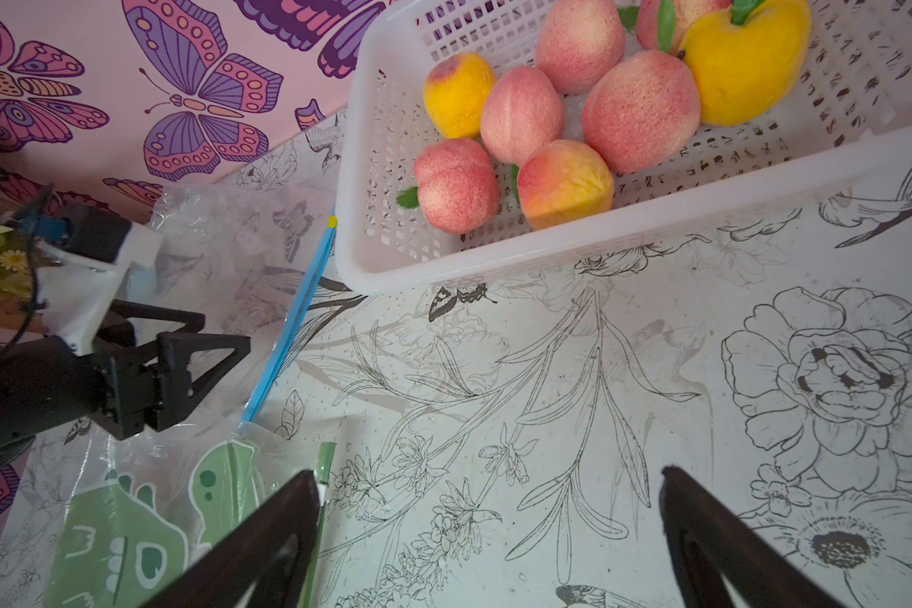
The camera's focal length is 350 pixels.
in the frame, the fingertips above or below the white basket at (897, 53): below
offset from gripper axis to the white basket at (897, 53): 0.224m right, 0.112m up
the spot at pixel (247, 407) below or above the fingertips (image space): above
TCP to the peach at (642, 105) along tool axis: 0.180m
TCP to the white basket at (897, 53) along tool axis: 0.165m
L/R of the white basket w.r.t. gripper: right
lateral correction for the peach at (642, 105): right
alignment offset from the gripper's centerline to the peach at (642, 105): 0.094m right, 0.088m up
